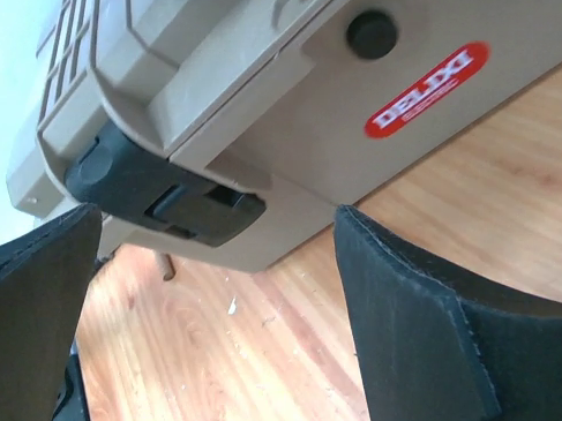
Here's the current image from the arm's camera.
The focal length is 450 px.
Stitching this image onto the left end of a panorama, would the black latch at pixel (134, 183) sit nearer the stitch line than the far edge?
no
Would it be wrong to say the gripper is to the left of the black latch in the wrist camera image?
yes
